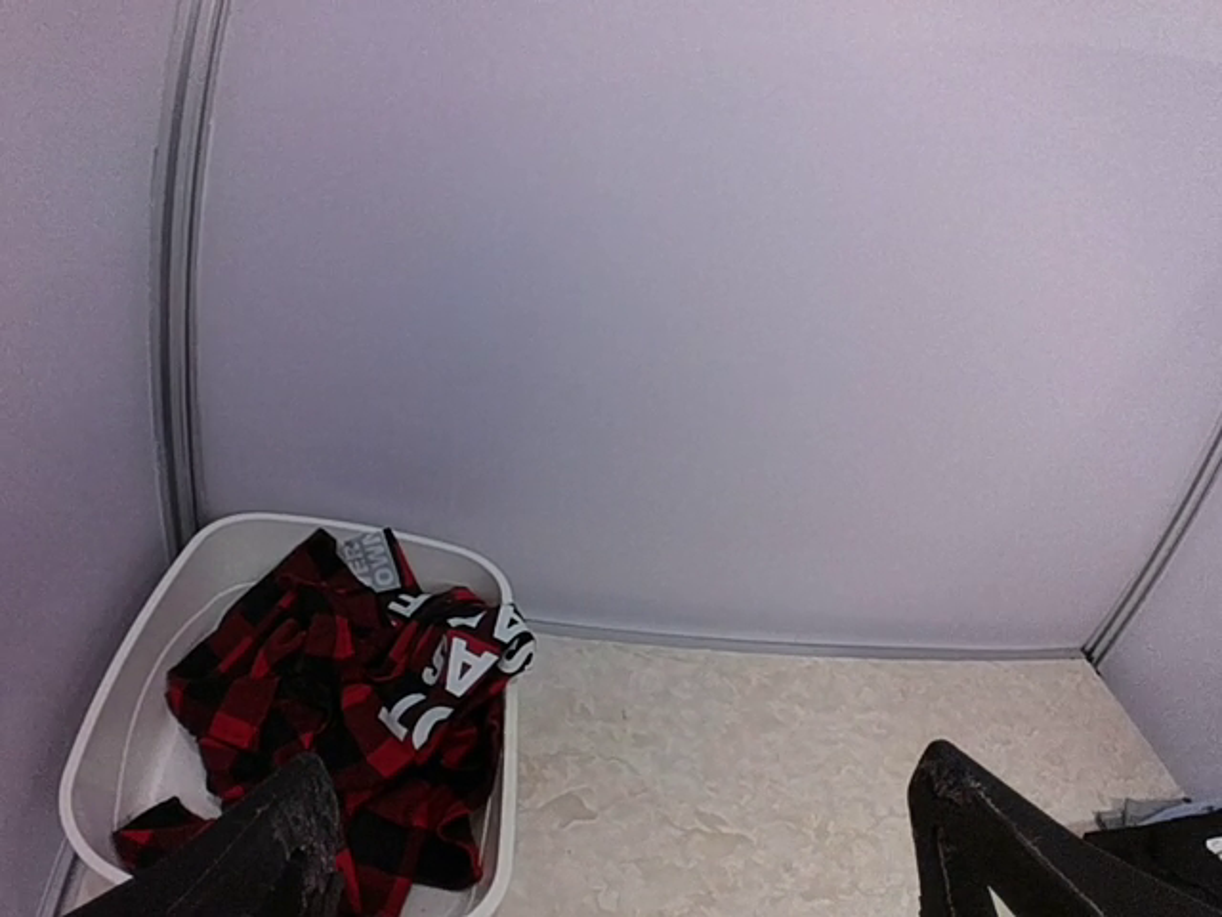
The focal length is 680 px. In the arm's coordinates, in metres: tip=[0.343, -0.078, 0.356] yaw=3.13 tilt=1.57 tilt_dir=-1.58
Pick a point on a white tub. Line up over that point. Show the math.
White tub: pixel (134, 759)
Going straight down, the gripper lands: below the image
Gap right in the image ~ -0.254 m
Gap up in the image ~ 0.160 m
Image right, in the arm's axes = (cos(yaw), sin(yaw)) = (cos(3.13), sin(3.13)) = (-1.000, 0.012)
Image up, in the arm's axes = (-sin(yaw), cos(yaw)) = (-0.012, -1.000)
Move = gap right * image right + gap up * image up = -0.254 * (-1.000, 0.012) + 0.160 * (-0.012, -1.000) = (0.252, -0.163) m
New position = tip + move = (0.343, -0.078) + (0.252, -0.163) = (0.595, -0.241) m
Length of the move = sqrt(0.252**2 + (-0.163)**2) = 0.300 m
Lined up to begin with (within 0.02 m)? 0.300 >= 0.02, so no
